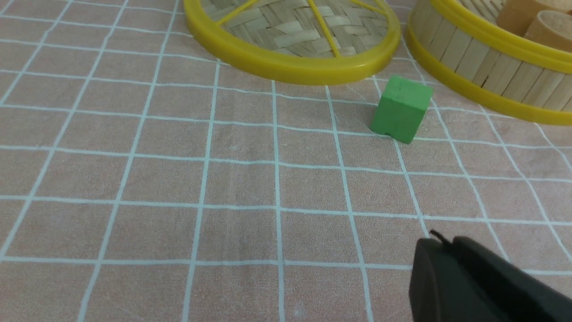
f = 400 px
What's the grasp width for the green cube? Approximately 34 mm
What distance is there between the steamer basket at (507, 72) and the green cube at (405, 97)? Approximately 113 mm
